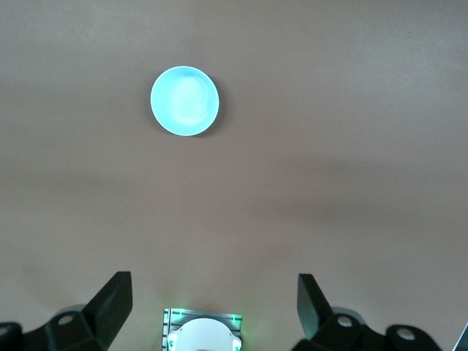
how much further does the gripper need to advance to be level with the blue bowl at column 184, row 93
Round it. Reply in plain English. About 0.39 m, forward only.
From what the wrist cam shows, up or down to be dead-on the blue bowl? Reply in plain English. It's up.
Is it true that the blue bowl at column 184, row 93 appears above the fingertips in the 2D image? Yes.
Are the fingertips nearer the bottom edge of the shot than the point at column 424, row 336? No.
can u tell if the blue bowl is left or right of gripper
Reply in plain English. The blue bowl? left.
